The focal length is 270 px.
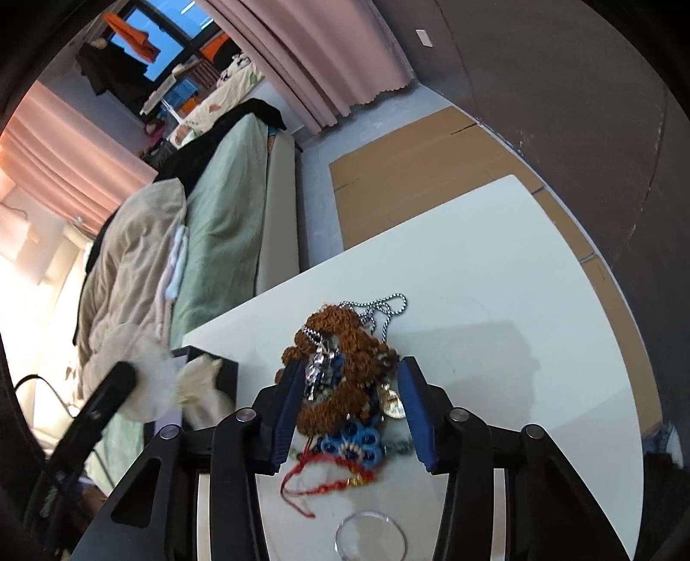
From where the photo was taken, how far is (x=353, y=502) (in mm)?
138

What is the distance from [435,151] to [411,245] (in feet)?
2.859

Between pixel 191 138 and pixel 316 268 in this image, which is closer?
pixel 316 268

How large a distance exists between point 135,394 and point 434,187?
0.892 metres

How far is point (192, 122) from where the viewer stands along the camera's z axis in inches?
45.38

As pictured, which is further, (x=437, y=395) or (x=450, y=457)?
(x=437, y=395)

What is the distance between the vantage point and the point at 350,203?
0.963 meters

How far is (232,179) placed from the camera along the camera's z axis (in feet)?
2.079

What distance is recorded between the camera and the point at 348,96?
1.171 metres

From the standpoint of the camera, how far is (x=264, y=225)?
69.4 centimetres

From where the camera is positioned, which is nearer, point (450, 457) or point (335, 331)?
point (450, 457)

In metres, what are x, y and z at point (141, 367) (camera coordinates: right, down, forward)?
(-0.116, 0.039, 0.111)

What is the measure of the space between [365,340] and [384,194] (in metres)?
0.841

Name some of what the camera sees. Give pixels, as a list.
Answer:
- silver bangle (371, 535)
- red cord (328, 475)
- silver chain (384, 308)
- pouch (203, 384)

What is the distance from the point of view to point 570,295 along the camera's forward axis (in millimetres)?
120

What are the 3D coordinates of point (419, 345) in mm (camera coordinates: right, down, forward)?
(45, 31, 165)

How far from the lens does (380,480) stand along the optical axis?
138 mm

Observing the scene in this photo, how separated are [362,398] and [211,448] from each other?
97 millimetres
